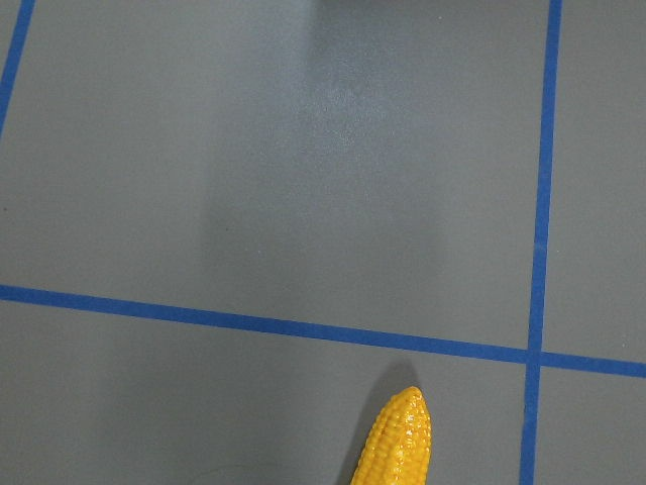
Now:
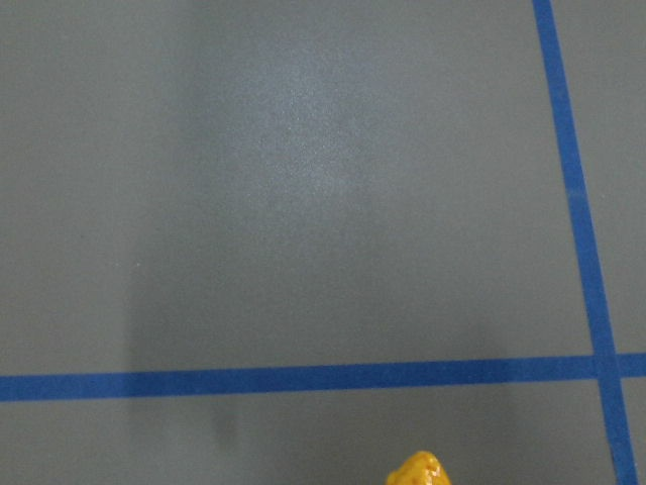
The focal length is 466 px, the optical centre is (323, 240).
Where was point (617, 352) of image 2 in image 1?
[542, 350]
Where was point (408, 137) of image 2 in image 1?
[438, 193]
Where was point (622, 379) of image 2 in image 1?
[541, 366]
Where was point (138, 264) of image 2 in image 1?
[259, 251]
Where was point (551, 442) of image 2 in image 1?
[490, 395]
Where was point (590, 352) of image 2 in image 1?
[525, 347]
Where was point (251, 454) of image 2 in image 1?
[313, 373]
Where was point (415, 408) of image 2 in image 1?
[412, 363]
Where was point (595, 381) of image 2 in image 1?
[524, 365]
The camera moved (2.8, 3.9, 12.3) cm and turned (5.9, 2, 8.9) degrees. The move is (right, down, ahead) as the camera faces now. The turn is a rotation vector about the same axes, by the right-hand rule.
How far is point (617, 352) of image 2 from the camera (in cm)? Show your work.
Same point in image 1: (542, 350)
Lens distortion: small
With the camera's turn undone = (542, 350) rotated by (-5.9, -2, -8.9) degrees = (546, 365)
Parallax in x = 546 - 617 = -71 px
Pixels from centre = 546 - 323 = 223 px
Depth = (focal length * move right - pixels from centre * move ahead) / parallax = (466 * 2.8 - 223 * 12.3) / (-71) = (1304.8 - 2742.9) / (-71) = -1438.1 / (-71) = 20.3 cm
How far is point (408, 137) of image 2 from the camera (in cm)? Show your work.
Same point in image 1: (438, 193)
Lens distortion: small
With the camera's turn undone = (438, 193) rotated by (-5.9, -2, -8.9) degrees = (415, 225)
Parallax in y = 225 - 137 = 88 px
Pixels from centre = 225 - 240 = -15 px
Depth = (focal length * move down - pixels from centre * move ahead) / parallax = (466 * 3.9 - (-15) * 12.3) / 88 = (1817.4 - (-184.5)) / 88 = 2001.9 / 88 = 22.7 cm
